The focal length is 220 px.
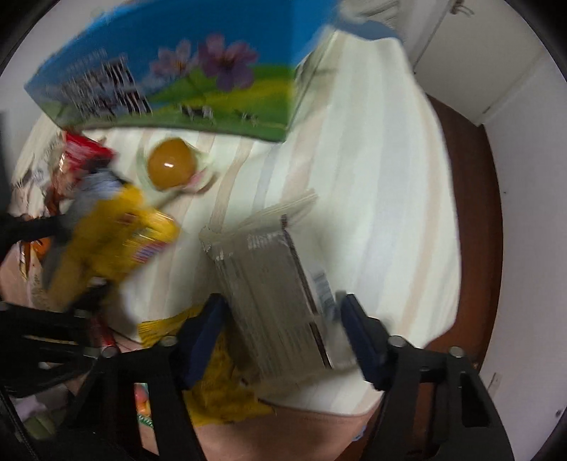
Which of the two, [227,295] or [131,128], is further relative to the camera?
[131,128]

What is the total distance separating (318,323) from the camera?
98 mm

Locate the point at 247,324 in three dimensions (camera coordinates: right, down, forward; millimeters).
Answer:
(-16, 42, 103)

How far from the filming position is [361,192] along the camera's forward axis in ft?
0.375

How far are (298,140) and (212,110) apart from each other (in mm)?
59

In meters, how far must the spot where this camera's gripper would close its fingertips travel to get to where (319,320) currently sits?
0.036

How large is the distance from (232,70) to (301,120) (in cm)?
5.7

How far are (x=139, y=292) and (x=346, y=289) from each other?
127 mm

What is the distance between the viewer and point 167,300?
0.118m

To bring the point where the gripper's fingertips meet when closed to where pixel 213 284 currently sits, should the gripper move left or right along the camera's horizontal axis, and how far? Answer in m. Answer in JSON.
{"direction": "left", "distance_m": 0.040}

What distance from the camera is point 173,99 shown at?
0.110 metres

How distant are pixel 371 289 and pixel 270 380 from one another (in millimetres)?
73

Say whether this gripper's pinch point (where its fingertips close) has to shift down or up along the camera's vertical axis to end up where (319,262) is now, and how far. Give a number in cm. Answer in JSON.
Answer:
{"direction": "up", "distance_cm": 2.6}

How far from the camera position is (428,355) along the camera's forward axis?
64mm

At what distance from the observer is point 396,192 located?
11.4 centimetres

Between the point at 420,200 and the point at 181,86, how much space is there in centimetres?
16.3

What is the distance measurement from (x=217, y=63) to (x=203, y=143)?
0.063 meters

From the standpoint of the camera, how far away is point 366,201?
0.114 m

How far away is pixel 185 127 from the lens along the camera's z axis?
0.444 ft

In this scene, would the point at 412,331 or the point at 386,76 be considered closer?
the point at 412,331

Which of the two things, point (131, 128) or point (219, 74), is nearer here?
point (219, 74)

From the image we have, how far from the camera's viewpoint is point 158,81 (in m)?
0.094

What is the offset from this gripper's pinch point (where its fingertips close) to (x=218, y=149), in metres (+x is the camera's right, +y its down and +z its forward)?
(-0.043, -0.097, 0.003)

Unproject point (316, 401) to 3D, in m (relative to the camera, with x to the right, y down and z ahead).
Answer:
(0.023, 0.101, 0.110)

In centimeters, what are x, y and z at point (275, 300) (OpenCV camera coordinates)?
(-0.2, 2.8, 10.0)
